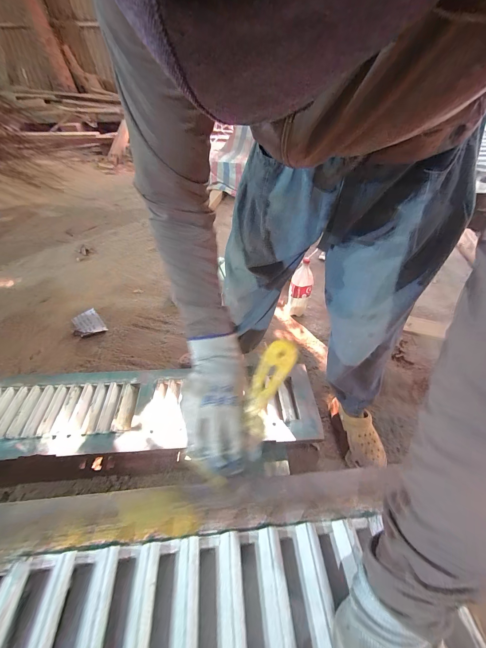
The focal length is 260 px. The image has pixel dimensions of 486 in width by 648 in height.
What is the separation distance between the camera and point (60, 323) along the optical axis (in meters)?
1.206

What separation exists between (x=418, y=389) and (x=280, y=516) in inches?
38.06

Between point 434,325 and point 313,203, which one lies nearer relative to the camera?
point 313,203

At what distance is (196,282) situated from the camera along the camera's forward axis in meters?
0.345

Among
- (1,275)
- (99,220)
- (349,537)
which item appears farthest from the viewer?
(99,220)

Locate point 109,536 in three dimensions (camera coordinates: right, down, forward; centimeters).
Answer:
(-14.5, 23.2, 28.5)

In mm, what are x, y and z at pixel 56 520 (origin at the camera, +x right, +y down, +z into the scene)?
(-210, 221, 296)

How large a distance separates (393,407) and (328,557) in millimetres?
805

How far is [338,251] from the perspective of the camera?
1.882 ft

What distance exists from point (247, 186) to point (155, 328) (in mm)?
823

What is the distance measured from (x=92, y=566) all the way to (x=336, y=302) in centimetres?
60.5

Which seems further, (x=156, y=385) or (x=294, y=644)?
(x=156, y=385)

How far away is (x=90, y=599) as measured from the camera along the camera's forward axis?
9.74 inches

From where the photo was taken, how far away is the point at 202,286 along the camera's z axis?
0.346m

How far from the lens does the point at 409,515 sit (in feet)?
0.607

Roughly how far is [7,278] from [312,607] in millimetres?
1871

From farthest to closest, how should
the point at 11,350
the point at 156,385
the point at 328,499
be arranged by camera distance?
the point at 11,350 → the point at 156,385 → the point at 328,499

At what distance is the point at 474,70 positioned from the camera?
0.445 ft

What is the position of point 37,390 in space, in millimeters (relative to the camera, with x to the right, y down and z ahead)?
(-660, 214, 843)

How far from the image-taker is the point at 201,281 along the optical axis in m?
0.345

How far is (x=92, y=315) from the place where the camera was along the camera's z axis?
119.0 centimetres

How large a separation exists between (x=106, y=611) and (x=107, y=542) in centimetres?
5.5
